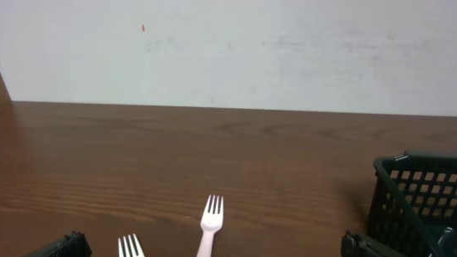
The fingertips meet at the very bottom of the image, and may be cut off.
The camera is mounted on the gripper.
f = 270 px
The lateral move that lines the hand up with the black basket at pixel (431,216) is 0.251 metres to the right.
The approach-axis offset between the TCP and the black basket is 0.175 metres.
